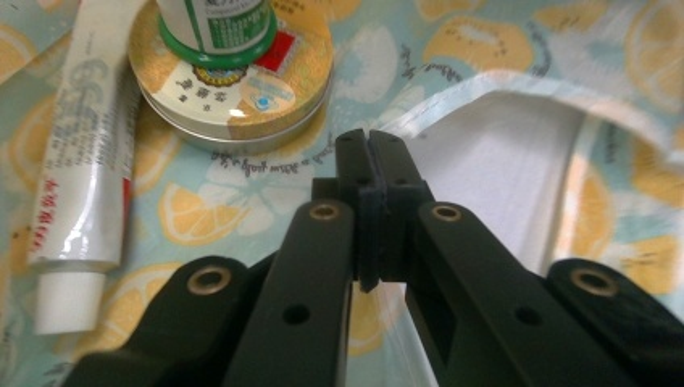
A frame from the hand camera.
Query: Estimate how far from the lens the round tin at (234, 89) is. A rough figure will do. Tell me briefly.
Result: Depth: 119 millimeters.
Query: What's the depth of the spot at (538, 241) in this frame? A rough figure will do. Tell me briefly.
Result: Roughly 145 millimeters from the viewpoint.
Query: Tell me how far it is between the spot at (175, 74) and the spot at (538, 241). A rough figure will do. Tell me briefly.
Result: Just about 153 millimeters.
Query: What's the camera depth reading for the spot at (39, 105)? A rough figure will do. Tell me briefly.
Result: Looks like 127 millimeters.
